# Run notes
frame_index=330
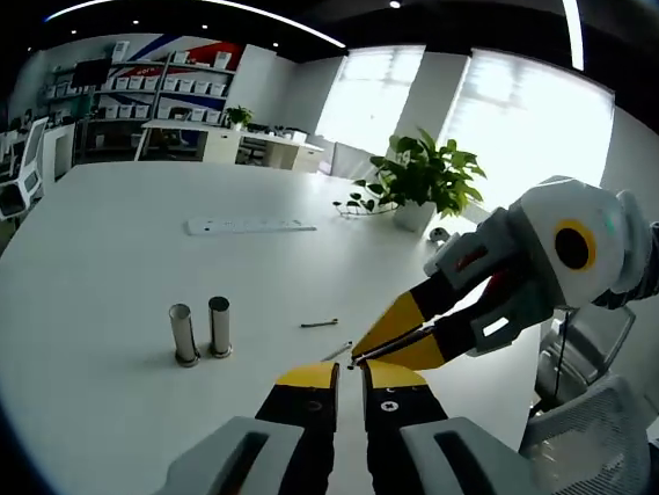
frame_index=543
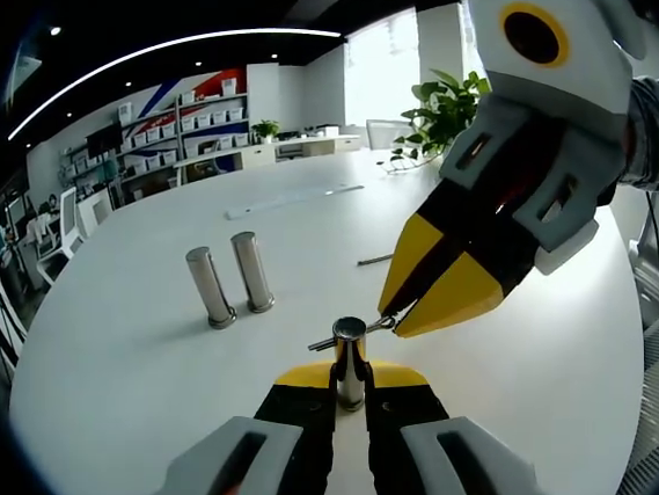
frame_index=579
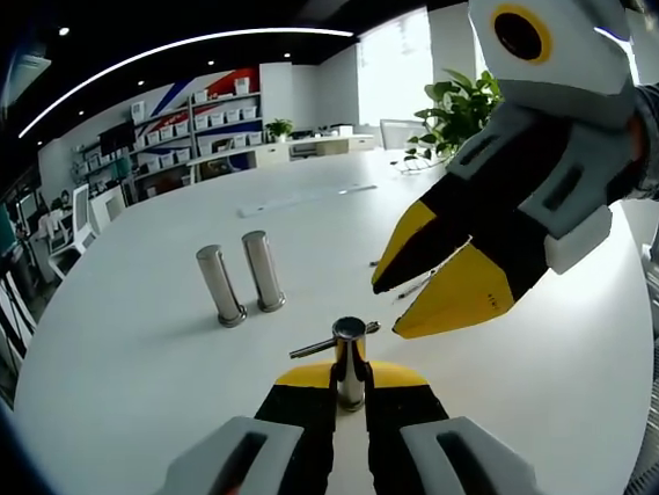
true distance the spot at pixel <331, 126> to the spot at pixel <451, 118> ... 3538 millimetres.
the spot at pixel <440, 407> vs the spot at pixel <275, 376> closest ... The spot at pixel <440, 407>.
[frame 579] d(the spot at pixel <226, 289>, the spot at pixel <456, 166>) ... 172 millimetres.
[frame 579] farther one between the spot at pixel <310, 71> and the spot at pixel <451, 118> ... The spot at pixel <310, 71>.
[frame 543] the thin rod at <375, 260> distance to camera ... 255 millimetres.
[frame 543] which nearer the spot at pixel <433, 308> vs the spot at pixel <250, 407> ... The spot at pixel <433, 308>.
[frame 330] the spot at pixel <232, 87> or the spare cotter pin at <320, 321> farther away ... The spot at pixel <232, 87>.
